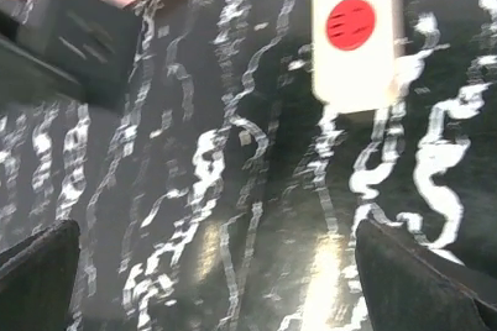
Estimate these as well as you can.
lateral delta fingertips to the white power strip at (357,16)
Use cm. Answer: 8.8 to the right
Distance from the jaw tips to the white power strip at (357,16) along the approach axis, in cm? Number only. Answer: 18.5
